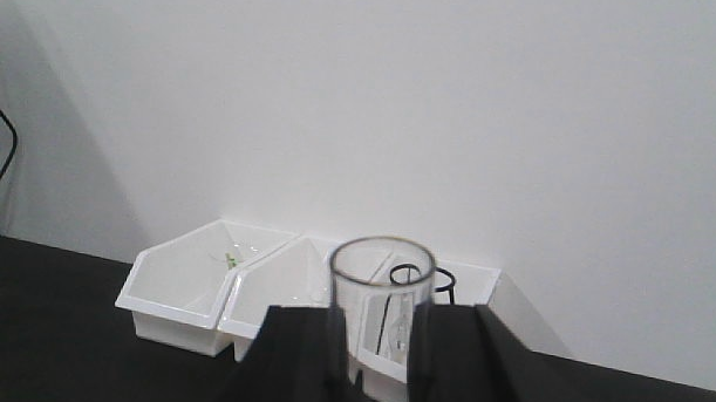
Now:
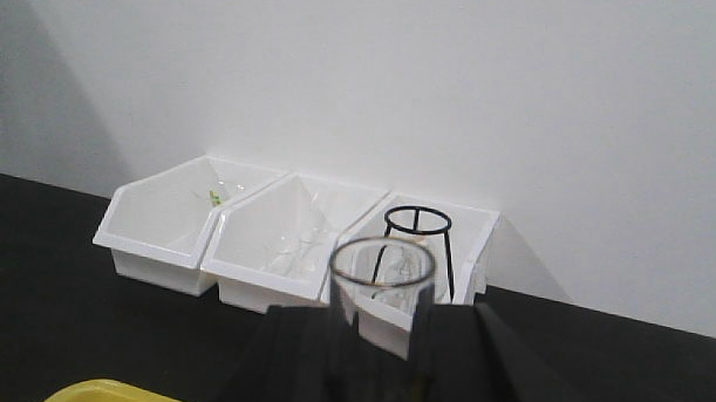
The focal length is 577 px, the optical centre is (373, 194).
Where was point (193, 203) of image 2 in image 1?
[209, 265]
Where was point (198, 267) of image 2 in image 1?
[215, 328]
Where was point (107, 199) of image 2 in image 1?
[126, 264]
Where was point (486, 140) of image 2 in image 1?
[486, 201]
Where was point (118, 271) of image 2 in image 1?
[139, 333]
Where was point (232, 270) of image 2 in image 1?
[248, 329]
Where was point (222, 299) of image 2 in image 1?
[237, 359]
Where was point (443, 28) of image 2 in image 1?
[442, 100]
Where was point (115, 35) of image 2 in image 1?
[138, 110]
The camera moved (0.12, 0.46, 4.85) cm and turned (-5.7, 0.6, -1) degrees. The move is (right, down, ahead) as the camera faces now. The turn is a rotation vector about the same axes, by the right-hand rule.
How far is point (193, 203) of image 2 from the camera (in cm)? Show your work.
Match in image 1: (209, 265)
Lens distortion: small
Without the rotation = (209, 265) rotated by (5.7, -0.6, 1) degrees = (203, 204)
Shift in x = 203 − 193 = 10 px
Pixels from centre = 203 − 373 = -170 px
Depth = (focal length × move right − pixels from centre × move ahead) ÷ shift = (577 × 0.12 − (-170) × 4.85) ÷ 10 = (69.24 − (-824.5)) ÷ 10 = 893.74 ÷ 10 = 89.4 cm
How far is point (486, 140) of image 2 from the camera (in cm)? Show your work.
Match in image 1: (486, 201)
Lens distortion: small
Without the rotation = (486, 201) rotated by (5.7, -0.6, 1) degrees = (480, 145)
Shift in x = 480 − 486 = -6 px, too small to triangulate
Depth by eye ≈ 76.7 cm
